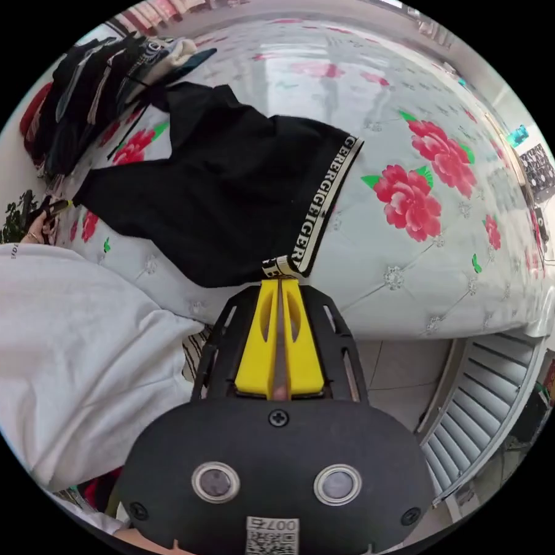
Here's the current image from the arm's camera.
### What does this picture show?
A gripper with yellow jaws is at the edge of a black garment with a lettered band, which lies on a flower-patterned surface.

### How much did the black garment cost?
The photo doesn't show a price, so I can't tell what it cost.

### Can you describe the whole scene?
This is a fisheye view over a pale surface printed with pink-red flowers and green leaves, with a black garment spread out on it. A black gripper with yellow jaws reaches in from the bottom, and someone in a white top is on the left. More dark clothes are bunched at the upper left, and a white slatted object stands on the right.

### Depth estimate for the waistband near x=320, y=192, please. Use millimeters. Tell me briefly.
It's about 236 millimetres away.

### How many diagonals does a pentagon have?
A pentagon has five diagonals.

